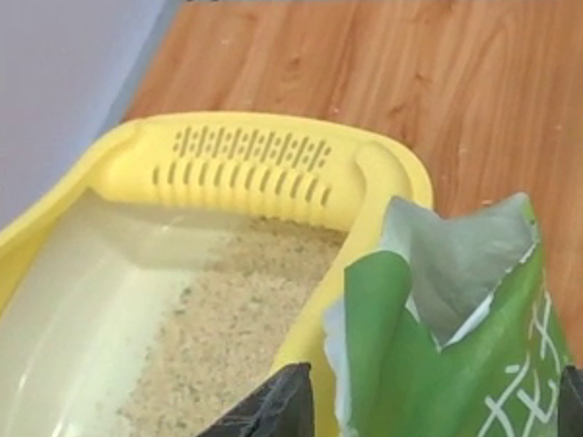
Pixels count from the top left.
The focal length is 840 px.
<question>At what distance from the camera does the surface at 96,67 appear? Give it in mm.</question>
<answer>~849 millimeters</answer>
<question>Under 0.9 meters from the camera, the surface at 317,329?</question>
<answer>Yes</answer>
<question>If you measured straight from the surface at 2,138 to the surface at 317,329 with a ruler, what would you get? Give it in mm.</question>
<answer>~412 millimeters</answer>
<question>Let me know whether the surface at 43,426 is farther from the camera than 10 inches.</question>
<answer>Yes</answer>
